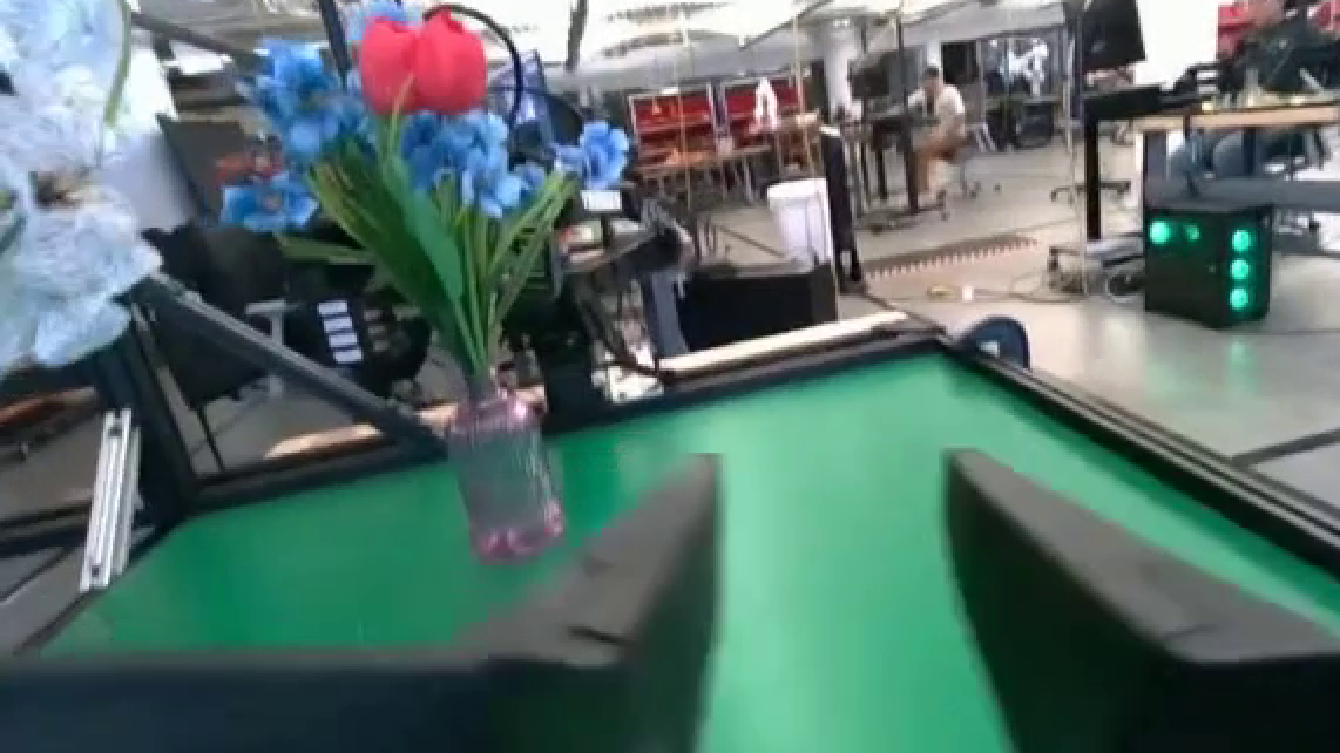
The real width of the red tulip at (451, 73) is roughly 40 millimetres.
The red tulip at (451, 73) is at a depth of 442 millimetres.
